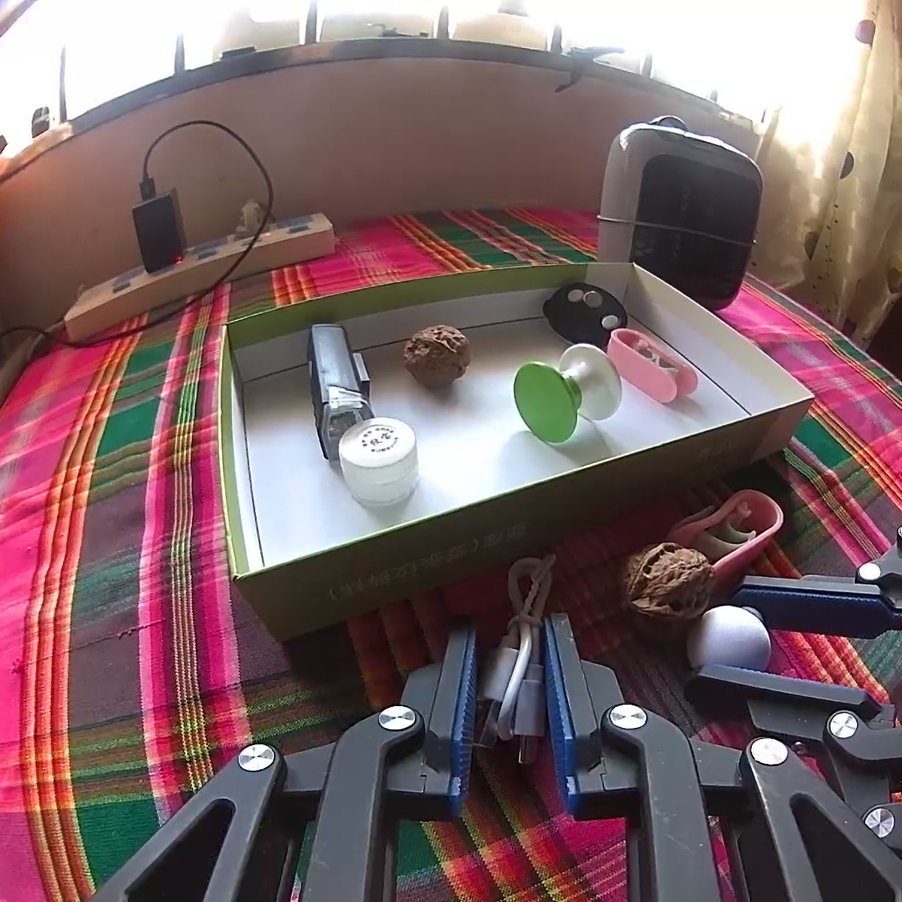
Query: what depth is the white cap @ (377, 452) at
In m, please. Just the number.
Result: 0.146
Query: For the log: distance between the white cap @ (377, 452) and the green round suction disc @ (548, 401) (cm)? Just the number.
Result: 6.7
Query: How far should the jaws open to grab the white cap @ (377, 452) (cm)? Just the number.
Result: 2.5
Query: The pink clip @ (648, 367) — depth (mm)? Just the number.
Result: 208
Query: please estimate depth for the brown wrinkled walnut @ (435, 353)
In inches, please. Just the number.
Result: 7.3
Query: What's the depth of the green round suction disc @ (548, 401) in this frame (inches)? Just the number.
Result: 6.8
